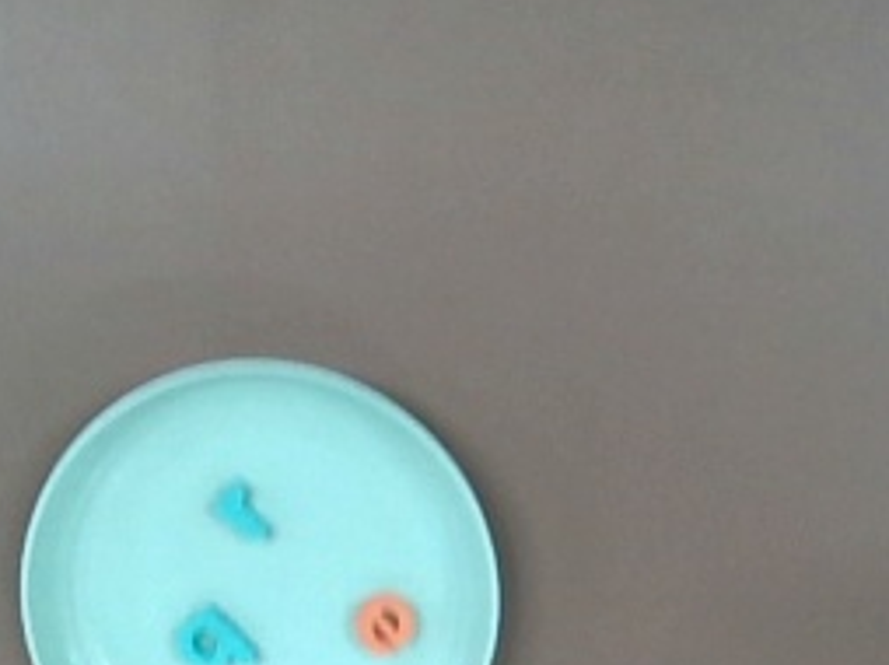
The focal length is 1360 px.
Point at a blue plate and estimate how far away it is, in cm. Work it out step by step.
Pixel: (260, 558)
Endpoints: (22, 596), (498, 596)
Size in pixels = 498 - 22 = 476 px
True size ~ 19.8 cm
Depth = focal length * true size / size in pixels = 1360 * 19.8 / 476 = 56.6 cm
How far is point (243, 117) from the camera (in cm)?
55.2
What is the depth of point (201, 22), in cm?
54.6
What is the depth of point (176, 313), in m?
0.567
